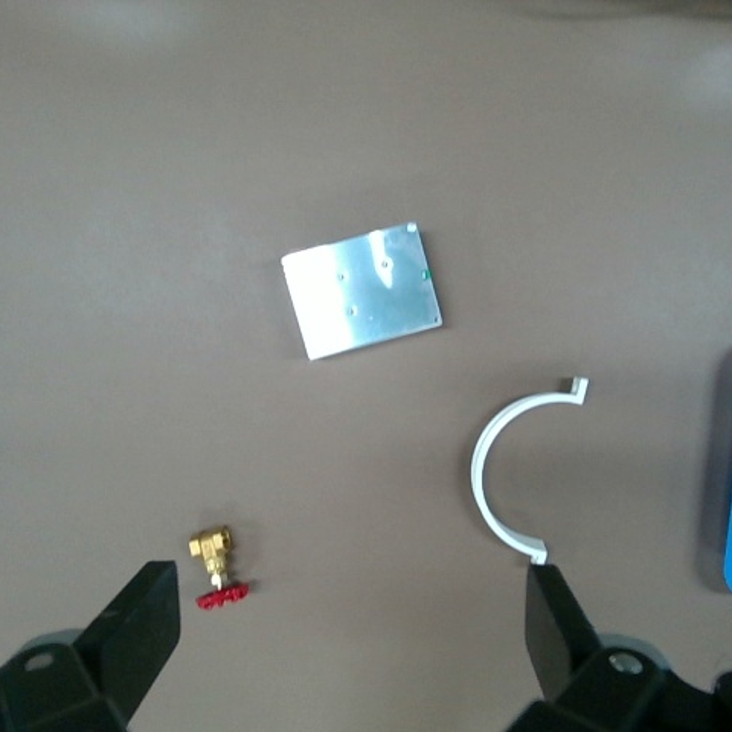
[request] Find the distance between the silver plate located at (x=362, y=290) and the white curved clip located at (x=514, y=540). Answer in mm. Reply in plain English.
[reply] The silver plate located at (x=362, y=290) and the white curved clip located at (x=514, y=540) sit about 288 mm from each other.
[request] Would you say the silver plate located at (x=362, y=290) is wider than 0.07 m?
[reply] yes
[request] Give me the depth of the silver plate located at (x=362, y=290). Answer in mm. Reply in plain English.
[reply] In this image, the depth of the silver plate located at (x=362, y=290) is roughly 551 mm.
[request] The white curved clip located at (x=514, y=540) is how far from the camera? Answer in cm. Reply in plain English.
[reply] Measured from the camera, the white curved clip located at (x=514, y=540) is 58.6 cm away.
